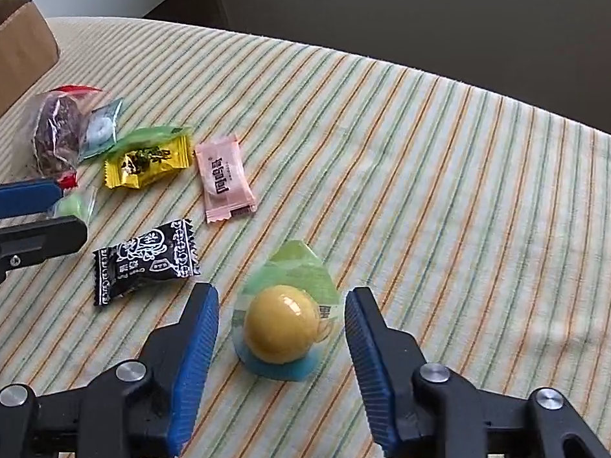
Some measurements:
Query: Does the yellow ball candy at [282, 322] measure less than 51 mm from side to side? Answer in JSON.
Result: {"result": true}
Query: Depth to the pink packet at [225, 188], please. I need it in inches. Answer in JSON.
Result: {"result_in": 7.0}
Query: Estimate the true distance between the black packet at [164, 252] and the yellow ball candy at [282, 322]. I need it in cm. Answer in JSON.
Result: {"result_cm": 6.2}
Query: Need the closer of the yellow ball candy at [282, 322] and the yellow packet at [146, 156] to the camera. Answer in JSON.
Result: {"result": "yellow ball candy"}
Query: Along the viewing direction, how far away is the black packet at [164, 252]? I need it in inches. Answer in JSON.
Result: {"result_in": 6.3}
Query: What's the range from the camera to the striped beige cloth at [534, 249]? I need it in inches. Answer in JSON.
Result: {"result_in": 5.5}
